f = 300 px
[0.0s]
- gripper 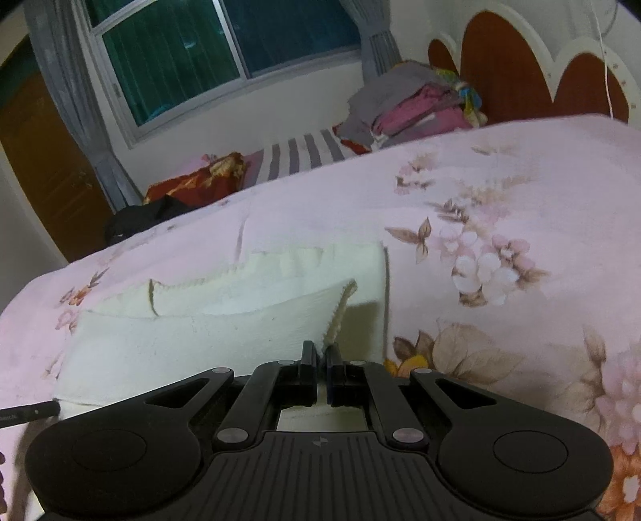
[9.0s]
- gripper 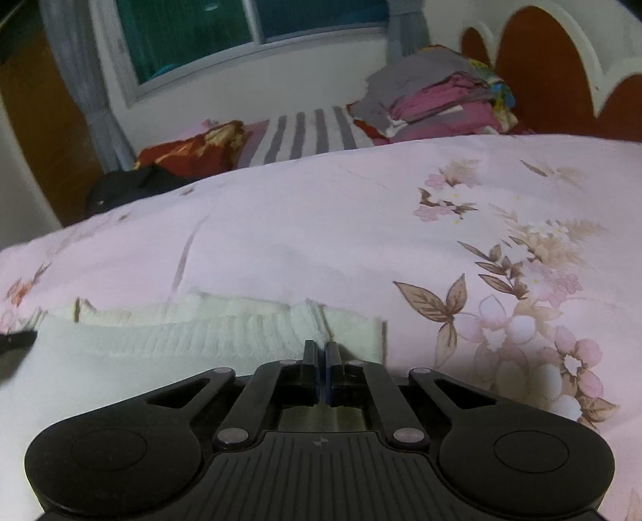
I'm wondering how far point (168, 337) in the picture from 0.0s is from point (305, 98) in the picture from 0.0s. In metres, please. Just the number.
1.769
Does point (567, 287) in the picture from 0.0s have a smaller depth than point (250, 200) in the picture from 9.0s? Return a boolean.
true
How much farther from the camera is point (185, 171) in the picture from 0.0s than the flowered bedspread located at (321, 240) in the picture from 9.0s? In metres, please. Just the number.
1.490
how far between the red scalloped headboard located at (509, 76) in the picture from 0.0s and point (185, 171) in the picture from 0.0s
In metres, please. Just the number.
1.881
